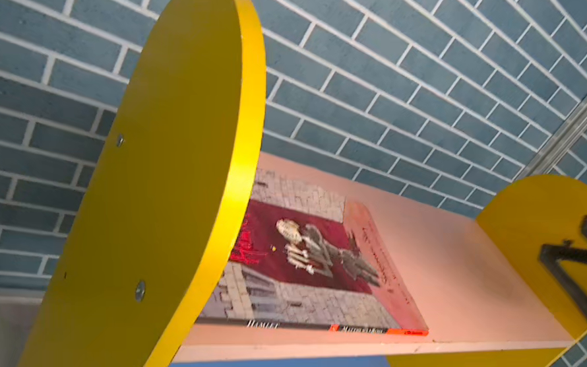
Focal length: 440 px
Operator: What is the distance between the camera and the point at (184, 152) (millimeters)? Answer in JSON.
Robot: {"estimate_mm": 236}
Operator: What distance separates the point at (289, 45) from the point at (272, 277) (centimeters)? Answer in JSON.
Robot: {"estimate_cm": 38.4}
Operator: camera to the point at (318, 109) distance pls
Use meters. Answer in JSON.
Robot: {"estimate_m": 0.670}
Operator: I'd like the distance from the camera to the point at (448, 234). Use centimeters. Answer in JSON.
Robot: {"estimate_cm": 51.1}
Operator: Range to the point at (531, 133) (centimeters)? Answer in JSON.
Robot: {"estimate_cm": 87.8}
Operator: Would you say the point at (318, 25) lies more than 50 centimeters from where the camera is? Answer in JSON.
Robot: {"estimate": true}
